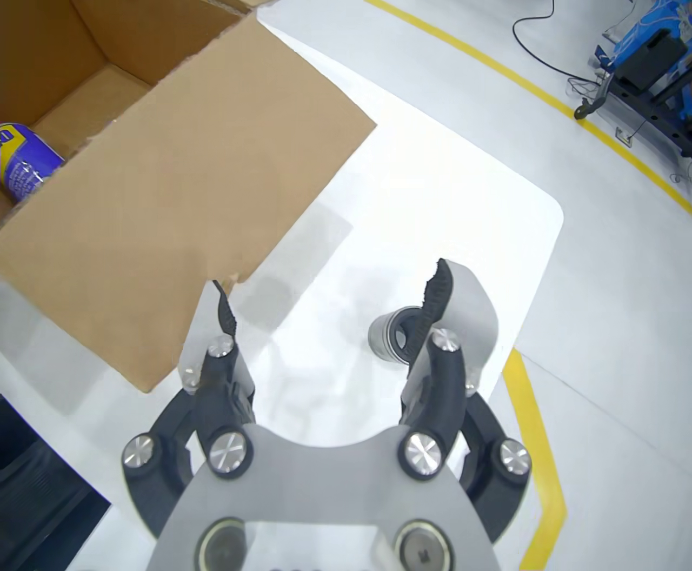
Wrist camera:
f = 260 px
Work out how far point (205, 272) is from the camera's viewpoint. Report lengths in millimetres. Point (205, 272) sits about 147mm away.
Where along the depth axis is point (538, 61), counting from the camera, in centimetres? Approximately 144cm.
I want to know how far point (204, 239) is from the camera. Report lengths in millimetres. Roughly 149mm from the viewpoint.
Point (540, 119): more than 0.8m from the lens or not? Yes
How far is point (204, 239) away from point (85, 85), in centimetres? approx 40cm
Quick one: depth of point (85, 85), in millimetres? Somewhere near 322mm.
